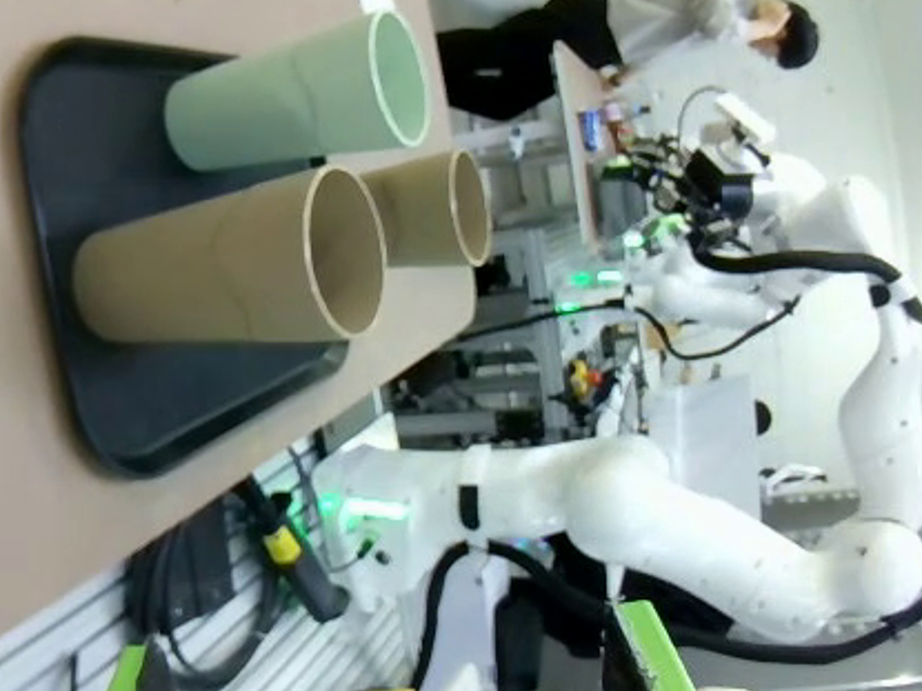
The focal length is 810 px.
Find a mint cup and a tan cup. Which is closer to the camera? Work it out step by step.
Mint cup: pixel (345, 89), depth: about 44.4 cm
Tan cup: pixel (267, 263), depth: about 36.0 cm
Compare the depths: 36.0 < 44.4
Answer: tan cup
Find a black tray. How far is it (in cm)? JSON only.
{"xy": [98, 163], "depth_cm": 46.0}
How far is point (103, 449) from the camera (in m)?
0.431
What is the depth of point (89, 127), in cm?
45.5
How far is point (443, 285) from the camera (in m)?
0.971
